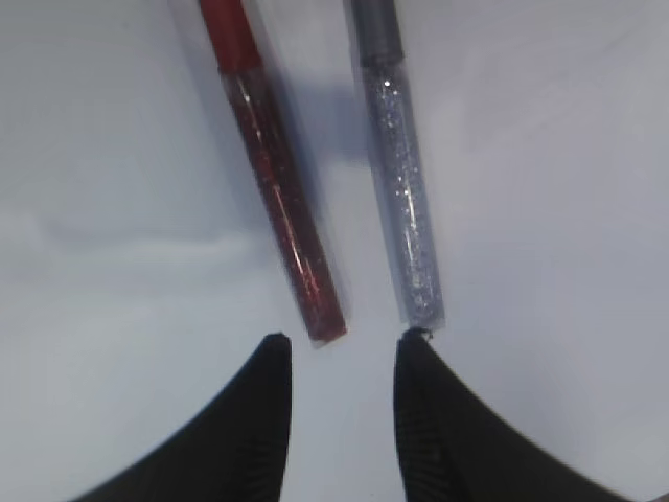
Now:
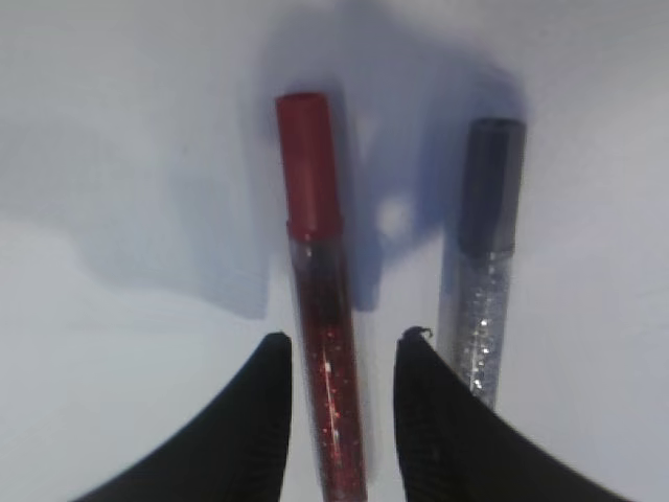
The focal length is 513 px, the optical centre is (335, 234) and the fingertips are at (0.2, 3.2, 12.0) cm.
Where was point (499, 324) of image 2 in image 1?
[413, 144]
